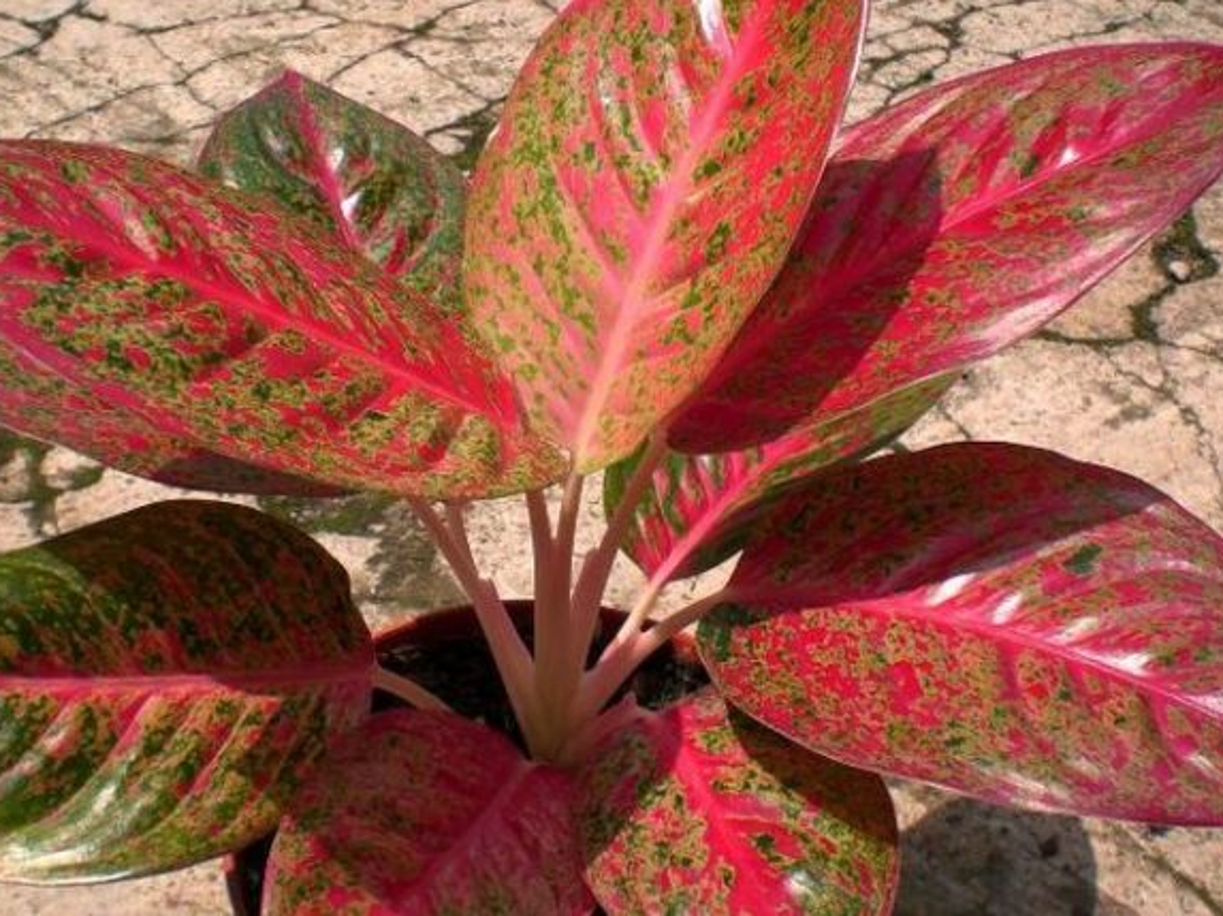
The image puts the plant stem located at (558, 624) at a depth of 652 millimeters.
The z-distance from the camera to the green speckled leaf located at (199, 321) is 512 millimeters.
In this image, the depth of the surface at (18, 613) is roughly 579 millimeters.
Measured from the camera, the surface at (92, 364) is 489 millimeters away.
The distance from the camera to the surface at (299, 782) is 602 millimeters.
In the real scene, the green speckled leaf located at (199, 321) and the plant stem located at (558, 624) are separated by 177 millimeters, point to point.
